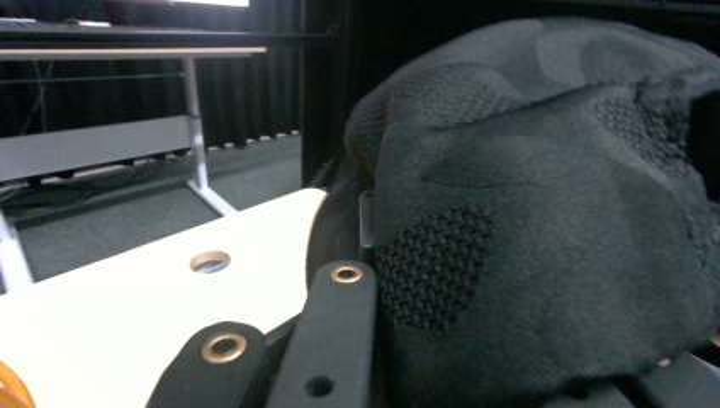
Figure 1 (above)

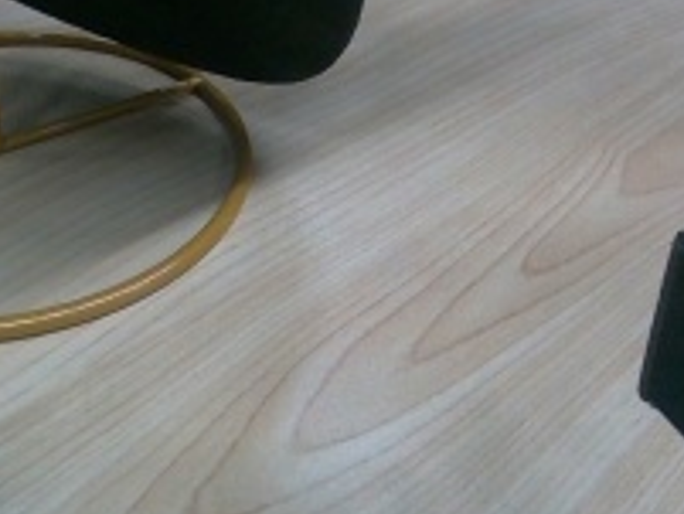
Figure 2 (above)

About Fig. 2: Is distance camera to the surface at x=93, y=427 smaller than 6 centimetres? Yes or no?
No.
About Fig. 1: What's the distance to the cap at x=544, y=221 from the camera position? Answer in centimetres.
6.1 centimetres.
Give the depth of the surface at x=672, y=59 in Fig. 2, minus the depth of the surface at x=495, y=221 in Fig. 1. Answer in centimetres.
26.9 centimetres.
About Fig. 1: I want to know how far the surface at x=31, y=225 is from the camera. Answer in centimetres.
149.1 centimetres.
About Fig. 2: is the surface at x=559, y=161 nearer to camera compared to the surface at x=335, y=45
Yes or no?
No.
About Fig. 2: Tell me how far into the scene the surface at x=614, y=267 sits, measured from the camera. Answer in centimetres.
22.1 centimetres.
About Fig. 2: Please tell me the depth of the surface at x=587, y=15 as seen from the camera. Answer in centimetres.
36.1 centimetres.
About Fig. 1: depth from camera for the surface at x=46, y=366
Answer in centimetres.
32.4 centimetres.
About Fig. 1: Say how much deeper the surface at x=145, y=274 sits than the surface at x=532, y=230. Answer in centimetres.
37.6 centimetres.
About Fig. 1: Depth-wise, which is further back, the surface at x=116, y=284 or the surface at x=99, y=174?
The surface at x=99, y=174.
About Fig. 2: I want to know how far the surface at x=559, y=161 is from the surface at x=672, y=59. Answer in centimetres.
11.1 centimetres.
